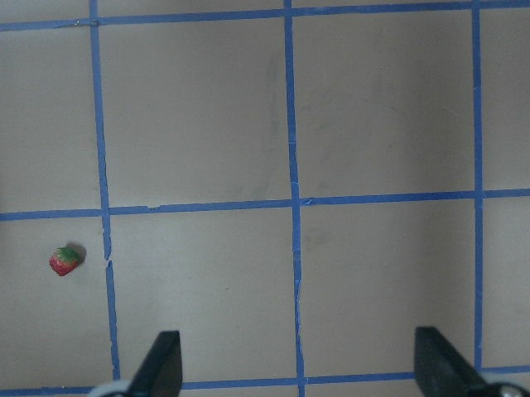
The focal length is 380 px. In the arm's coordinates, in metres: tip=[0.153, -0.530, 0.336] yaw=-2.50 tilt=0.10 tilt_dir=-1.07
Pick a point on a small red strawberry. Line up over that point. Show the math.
Small red strawberry: at (65, 260)
Where the gripper would land: (275, 243)
Offset right in the image: about -0.258 m
Offset up in the image: about -0.011 m
Image right, in the arm's axes = (cos(yaw), sin(yaw)) = (cos(-2.50), sin(-2.50)) = (-0.801, -0.598)
Image up, in the arm's axes = (-sin(yaw), cos(yaw)) = (0.598, -0.801)
Move = offset right * image right + offset up * image up = -0.258 * (-0.801, -0.598) + (-0.011) * (0.598, -0.801) = (0.200, 0.163) m
New position = tip + move = (0.153, -0.530) + (0.200, 0.163) = (0.353, -0.367) m
Distance to move = sqrt(0.200^2 + 0.163^2) = 0.258 m
Lined up to begin with (within 0.02 m)? 0.258 >= 0.02, so no
